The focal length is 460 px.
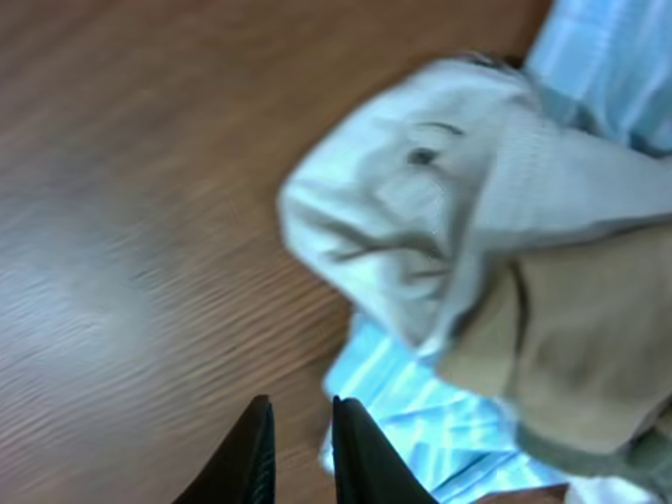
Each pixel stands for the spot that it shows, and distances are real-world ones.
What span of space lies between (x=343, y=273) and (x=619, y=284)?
0.268ft

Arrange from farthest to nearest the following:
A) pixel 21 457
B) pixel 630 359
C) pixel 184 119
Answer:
pixel 21 457
pixel 184 119
pixel 630 359

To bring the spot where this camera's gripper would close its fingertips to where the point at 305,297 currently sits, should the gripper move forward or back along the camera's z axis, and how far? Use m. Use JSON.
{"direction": "forward", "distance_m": 0.075}

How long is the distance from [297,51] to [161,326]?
0.114 metres

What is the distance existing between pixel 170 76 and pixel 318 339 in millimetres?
109

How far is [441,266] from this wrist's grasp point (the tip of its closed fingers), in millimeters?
78

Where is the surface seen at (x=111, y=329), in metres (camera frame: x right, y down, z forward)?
(-0.089, 0.031, 0.175)

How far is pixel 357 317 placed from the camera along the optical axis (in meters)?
0.167

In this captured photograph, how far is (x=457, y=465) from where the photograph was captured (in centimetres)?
17.5

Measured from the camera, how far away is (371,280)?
0.156m

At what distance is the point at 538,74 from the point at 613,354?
8.9 centimetres

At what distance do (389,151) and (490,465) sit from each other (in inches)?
4.79

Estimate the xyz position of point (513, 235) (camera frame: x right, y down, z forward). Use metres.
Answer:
(0.055, -0.005, 0.143)

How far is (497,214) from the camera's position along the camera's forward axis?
5.66 inches

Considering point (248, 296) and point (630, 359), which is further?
point (248, 296)

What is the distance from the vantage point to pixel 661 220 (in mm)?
136

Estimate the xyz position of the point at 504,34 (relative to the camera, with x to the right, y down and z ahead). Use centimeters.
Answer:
(5.5, -7.1, 15.0)

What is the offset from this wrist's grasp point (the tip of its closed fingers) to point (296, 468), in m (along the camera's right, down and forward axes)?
(-0.011, 0.053, 0.089)

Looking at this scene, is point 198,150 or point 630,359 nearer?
point 630,359

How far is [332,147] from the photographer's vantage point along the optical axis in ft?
0.516

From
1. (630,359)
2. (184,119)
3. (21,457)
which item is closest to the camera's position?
(630,359)

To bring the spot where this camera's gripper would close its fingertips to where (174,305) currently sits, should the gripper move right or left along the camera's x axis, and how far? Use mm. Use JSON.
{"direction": "left", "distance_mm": 57}

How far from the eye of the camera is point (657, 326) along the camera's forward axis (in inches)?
5.21

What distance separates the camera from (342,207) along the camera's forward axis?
160 mm

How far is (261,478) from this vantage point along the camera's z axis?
69 millimetres

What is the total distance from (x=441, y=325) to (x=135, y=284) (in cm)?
11.4
